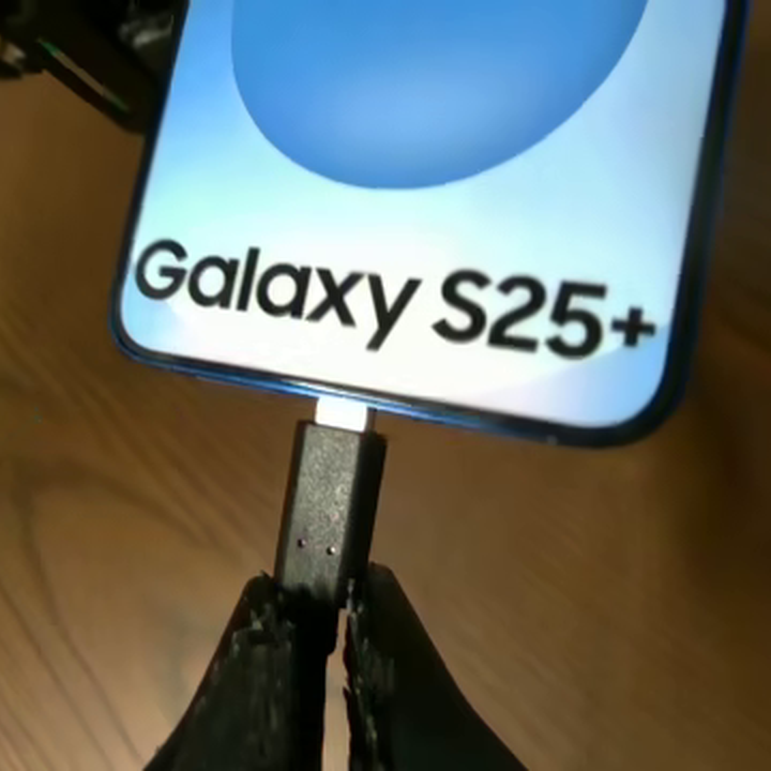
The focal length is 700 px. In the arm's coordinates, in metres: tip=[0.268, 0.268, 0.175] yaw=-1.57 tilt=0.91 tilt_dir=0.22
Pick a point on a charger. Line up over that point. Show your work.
Charger: pixel (330, 497)
Where the gripper would land: (299, 637)
Offset right in the image ≈ 0.008 m
Offset up in the image ≈ 0.015 m
Image right, in the arm's axes = (cos(yaw), sin(yaw)) = (cos(-1.57), sin(-1.57)) = (0.001, -1.000)
Image up, in the arm's axes = (-sin(yaw), cos(yaw)) = (1.000, 0.001)
Move = offset right × image right + offset up × image up = 0.008 × (0.001, -1.000) + 0.015 × (1.000, 0.001) = (0.015, -0.008) m
New position = tip + move = (0.268, 0.268) + (0.015, -0.008) = (0.283, 0.260) m
Length of the move = √(0.015² + (-0.008)²) = 0.017 m
Already lined up (within 0.02 m)? 0.017 < 0.02, so yes
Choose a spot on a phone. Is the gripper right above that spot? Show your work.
Phone: pixel (416, 174)
Where the gripper would land: (299, 637)
Offset right in the image ≈ 0.024 m
Offset up in the image ≈ 0.044 m
Image right, in the arm's axes = (cos(yaw), sin(yaw)) = (cos(-1.57), sin(-1.57)) = (0.001, -1.000)
Image up, in the arm's axes = (-sin(yaw), cos(yaw)) = (1.000, 0.001)
Move = offset right × image right + offset up × image up = 0.024 × (0.001, -1.000) + 0.044 × (1.000, 0.001) = (0.044, -0.024) m
New position = tip + move = (0.268, 0.268) + (0.044, -0.024) = (0.312, 0.244) m
Length of the move = √(0.044² + (-0.024)²) = 0.050 m
Lined up (within 0.02 m)? 0.050 ≥ 0.02, so no
